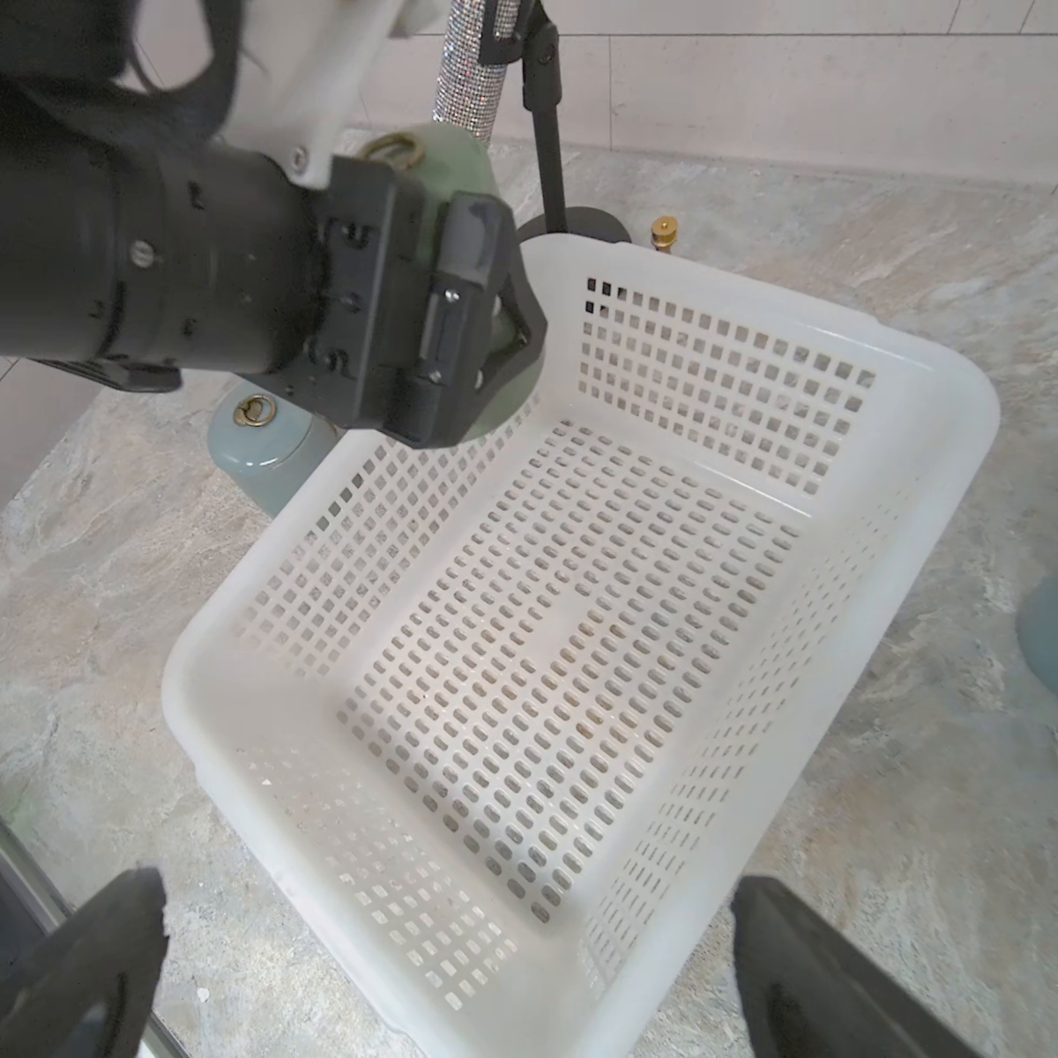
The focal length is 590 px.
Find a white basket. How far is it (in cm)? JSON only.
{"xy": [508, 685], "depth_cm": 36.5}
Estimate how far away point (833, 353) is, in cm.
29.6
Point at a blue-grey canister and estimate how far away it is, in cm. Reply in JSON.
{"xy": [267, 438], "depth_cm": 38.1}
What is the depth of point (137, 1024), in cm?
8.4
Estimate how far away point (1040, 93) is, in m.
0.39
